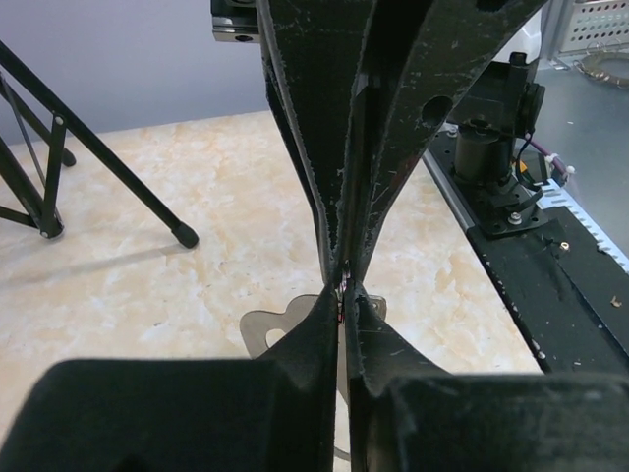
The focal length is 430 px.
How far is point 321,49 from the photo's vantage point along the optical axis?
0.270 ft

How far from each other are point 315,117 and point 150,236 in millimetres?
413

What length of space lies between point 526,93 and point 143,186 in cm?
36.3

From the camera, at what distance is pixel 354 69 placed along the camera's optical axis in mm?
87

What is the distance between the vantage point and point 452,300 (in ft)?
1.212

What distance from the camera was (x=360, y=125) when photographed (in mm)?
105

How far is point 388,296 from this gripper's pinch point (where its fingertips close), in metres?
0.241

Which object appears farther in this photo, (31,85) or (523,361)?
(31,85)

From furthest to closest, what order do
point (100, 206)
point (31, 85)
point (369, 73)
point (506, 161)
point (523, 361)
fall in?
point (100, 206) > point (506, 161) > point (31, 85) > point (523, 361) > point (369, 73)

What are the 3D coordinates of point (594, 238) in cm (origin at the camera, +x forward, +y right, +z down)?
(39.7, 27.5, 0.2)

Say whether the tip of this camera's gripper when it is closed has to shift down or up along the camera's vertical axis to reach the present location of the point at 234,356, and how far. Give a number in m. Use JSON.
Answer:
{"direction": "down", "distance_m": 0.079}

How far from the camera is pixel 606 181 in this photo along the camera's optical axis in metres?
0.462

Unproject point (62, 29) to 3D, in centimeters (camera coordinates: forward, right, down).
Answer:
(61.1, -35.0, -28.7)

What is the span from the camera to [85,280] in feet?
1.418

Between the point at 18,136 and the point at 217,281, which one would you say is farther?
the point at 18,136

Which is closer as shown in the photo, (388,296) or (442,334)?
(442,334)

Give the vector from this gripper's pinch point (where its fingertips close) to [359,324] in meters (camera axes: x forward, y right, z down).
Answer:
(-0.045, 0.001, 0.002)

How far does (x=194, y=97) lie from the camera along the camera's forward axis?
2.283 feet

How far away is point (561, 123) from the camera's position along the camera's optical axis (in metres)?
0.556

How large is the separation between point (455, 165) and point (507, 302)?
0.176 metres

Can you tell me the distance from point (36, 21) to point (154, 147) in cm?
22.8

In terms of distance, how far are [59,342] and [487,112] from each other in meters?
0.433

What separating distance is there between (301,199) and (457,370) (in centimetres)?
25.9

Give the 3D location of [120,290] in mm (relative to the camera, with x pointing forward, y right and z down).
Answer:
(419, -185, 52)

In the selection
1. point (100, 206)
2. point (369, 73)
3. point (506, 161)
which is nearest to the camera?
point (369, 73)

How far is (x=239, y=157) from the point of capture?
0.571 metres

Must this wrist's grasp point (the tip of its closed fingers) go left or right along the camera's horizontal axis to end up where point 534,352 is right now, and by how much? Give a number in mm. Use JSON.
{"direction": "right", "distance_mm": 165}
